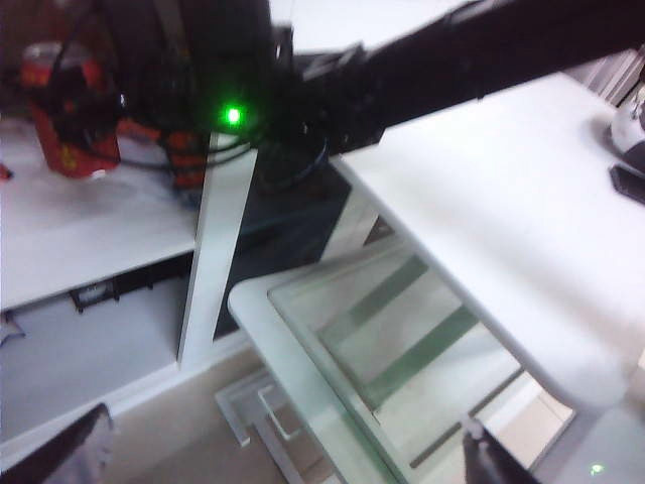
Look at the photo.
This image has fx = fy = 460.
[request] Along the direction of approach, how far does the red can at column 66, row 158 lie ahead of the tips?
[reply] 0.331 meters
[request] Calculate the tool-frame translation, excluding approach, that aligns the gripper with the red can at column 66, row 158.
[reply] Left by 0.232 meters; down by 0.054 meters
